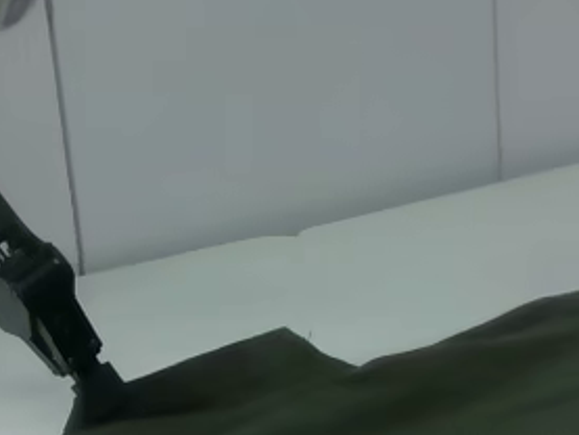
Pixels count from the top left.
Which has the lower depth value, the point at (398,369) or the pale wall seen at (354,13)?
the point at (398,369)
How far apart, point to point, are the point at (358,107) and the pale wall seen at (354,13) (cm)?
roughly 7.3 cm
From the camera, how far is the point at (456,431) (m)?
roughly 0.533 m
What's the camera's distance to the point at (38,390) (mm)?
roughly 646 mm
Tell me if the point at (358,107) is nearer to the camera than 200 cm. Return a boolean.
true
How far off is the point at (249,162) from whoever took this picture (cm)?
roughly 96.6 cm
